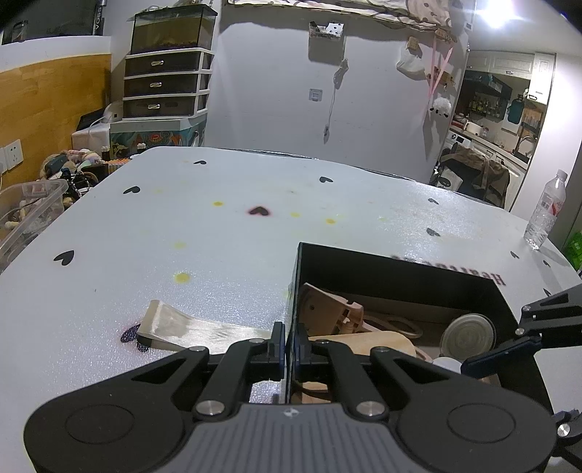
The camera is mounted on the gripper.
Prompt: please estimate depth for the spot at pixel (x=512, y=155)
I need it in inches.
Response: That's 61.2 in.

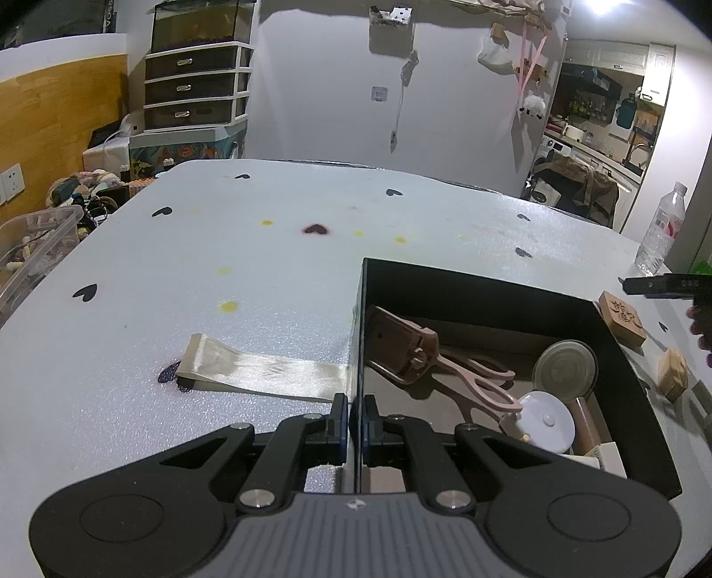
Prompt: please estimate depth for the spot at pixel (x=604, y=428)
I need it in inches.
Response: That's 7.4 in.

